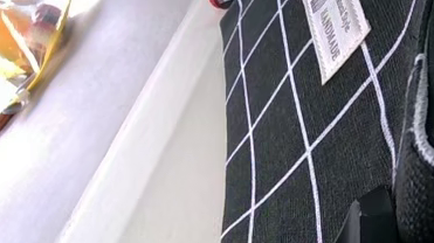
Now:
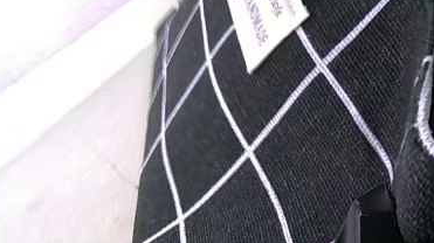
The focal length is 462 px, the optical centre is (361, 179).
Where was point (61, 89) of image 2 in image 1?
[110, 210]
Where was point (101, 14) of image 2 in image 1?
[121, 115]
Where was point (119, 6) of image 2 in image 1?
[134, 99]
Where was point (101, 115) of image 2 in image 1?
[154, 227]
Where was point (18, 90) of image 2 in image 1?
[73, 224]
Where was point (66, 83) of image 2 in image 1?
[112, 202]
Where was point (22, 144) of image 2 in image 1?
out of view
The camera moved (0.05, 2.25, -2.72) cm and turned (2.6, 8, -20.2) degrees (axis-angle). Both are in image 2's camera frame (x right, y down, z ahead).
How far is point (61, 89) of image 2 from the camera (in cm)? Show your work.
Same point in image 1: (110, 210)
Lens distortion: too large to triangulate
Depth ~ 23.9 cm
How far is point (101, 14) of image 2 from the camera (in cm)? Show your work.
Same point in image 1: (121, 115)
Lens distortion: too large to triangulate
Depth ~ 30.0 cm
